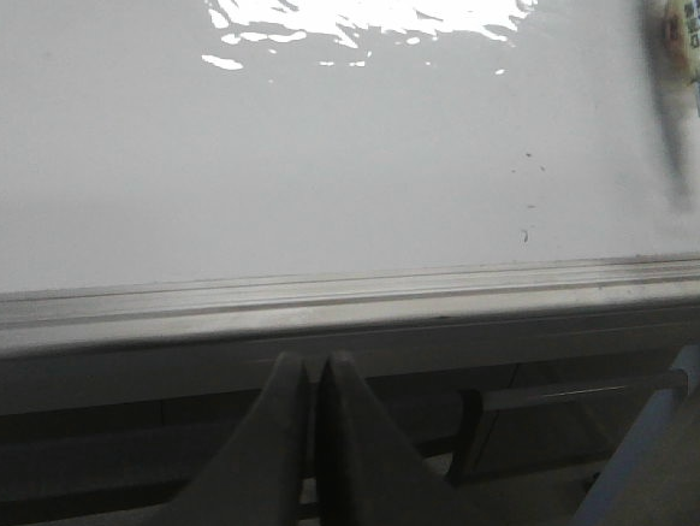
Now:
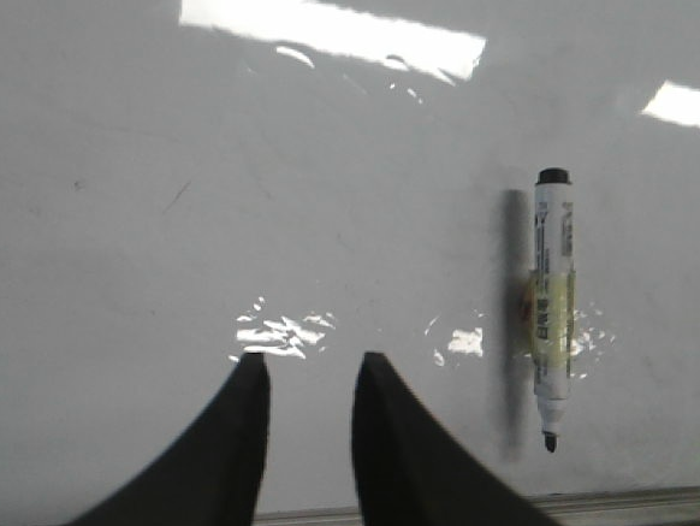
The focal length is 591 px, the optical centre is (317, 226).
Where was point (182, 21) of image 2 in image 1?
out of view
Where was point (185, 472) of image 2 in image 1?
on the gripper
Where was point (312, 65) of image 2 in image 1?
out of view
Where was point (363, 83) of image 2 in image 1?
out of view
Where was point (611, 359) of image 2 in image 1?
out of view
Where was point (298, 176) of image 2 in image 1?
out of view
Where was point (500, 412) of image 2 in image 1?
[661, 156]
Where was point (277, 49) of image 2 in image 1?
out of view
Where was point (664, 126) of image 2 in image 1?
out of view
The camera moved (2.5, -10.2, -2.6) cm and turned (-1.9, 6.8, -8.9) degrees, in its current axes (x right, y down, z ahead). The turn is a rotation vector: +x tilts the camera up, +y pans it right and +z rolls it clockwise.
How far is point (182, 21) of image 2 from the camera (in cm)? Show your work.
Match in image 1: out of view, so can't triangulate
Depth ≈ 22.7 cm
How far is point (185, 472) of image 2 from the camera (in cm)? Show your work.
Match in image 1: it moves with the camera, so can't triangulate
Depth ≈ 7.3 cm
